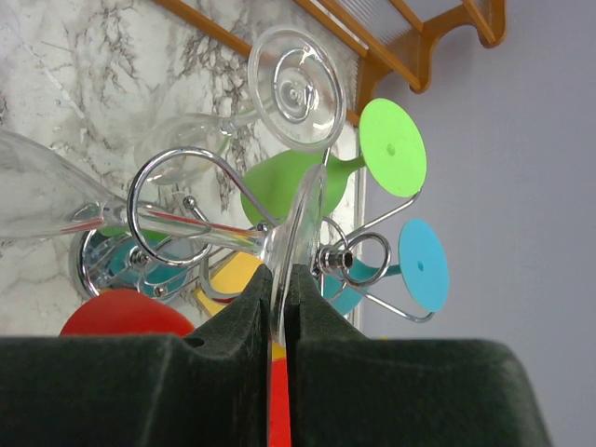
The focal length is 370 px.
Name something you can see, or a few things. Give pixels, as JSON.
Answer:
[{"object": "wine glass", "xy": [37, 191]}]

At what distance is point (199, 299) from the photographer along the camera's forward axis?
0.510 metres

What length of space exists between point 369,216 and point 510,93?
13.79 inches

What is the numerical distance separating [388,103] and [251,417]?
0.259m

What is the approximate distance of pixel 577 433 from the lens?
20.12 inches

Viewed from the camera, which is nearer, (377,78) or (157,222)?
(157,222)

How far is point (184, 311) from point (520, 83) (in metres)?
0.663

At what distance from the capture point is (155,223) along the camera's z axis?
0.148m

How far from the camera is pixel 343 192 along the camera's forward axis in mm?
328

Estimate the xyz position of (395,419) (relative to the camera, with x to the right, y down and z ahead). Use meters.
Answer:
(0.008, 0.016, 0.030)

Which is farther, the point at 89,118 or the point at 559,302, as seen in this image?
the point at 559,302

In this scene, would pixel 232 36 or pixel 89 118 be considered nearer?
pixel 89 118

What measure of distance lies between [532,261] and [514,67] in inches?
13.36

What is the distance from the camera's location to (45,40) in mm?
410

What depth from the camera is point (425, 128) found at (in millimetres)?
744

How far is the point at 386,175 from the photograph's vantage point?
0.868ft

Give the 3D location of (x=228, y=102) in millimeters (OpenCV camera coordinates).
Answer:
(-113, -194, 581)

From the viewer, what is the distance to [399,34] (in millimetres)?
750
